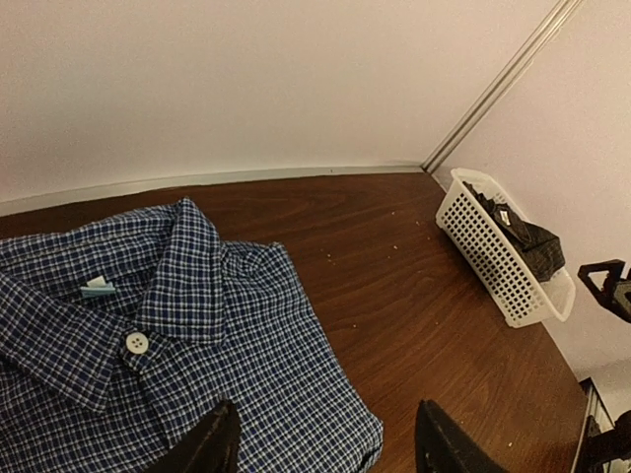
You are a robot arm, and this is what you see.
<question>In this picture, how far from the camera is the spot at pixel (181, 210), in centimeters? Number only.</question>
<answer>21.4</answer>
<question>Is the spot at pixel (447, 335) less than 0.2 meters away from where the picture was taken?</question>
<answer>No</answer>
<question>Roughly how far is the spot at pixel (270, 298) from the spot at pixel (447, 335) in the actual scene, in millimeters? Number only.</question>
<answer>328</answer>
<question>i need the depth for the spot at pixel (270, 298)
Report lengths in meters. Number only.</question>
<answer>0.221</answer>
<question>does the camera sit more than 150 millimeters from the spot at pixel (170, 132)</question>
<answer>Yes</answer>
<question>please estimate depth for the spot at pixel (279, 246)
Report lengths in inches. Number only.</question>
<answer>9.6</answer>
